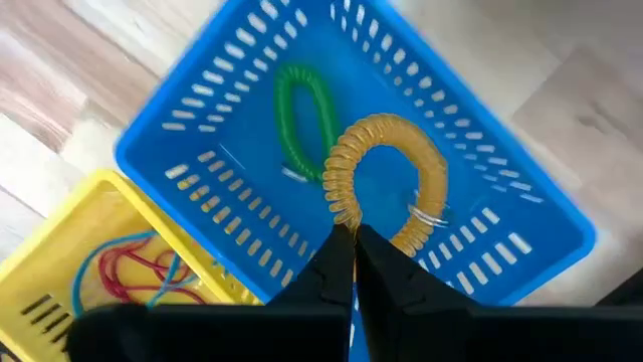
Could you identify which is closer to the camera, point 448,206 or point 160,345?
point 160,345

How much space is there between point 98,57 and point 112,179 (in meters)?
0.091

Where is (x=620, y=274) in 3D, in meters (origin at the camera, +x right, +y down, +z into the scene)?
(0.160, 0.049, 0.173)

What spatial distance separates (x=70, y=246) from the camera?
6.62 inches

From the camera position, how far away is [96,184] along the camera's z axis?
132mm

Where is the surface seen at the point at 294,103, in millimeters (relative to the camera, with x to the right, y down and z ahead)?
(-14, -41, 167)

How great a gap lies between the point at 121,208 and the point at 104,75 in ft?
0.248

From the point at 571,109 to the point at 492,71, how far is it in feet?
0.139

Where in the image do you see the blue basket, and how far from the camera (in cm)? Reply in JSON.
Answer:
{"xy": [231, 216], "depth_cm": 15.4}

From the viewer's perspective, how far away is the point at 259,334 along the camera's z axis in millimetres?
35

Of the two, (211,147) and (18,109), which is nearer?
(211,147)

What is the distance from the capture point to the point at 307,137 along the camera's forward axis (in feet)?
0.560

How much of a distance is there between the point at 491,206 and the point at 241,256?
122mm

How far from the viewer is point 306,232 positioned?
0.186 metres

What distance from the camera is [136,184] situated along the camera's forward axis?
0.131 m

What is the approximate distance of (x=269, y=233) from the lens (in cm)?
16.6

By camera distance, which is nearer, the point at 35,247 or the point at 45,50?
the point at 35,247

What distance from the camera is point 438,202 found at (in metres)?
0.112
